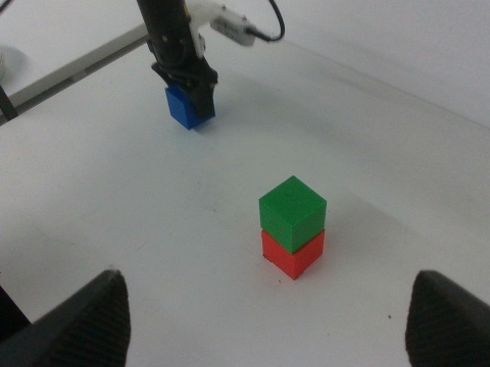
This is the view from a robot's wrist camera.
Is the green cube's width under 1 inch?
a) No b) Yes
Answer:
a
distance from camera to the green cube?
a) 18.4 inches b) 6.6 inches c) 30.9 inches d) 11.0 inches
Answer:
a
